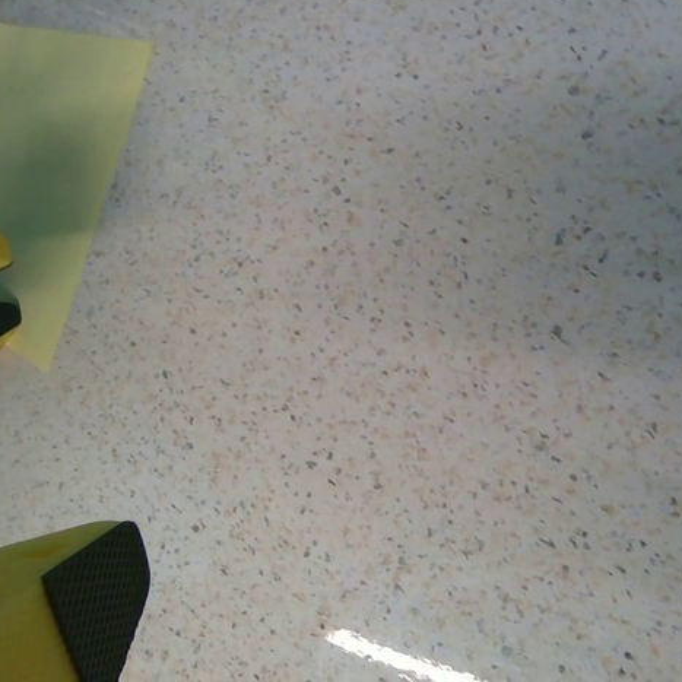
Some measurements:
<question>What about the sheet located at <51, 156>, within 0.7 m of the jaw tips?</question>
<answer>Yes.</answer>
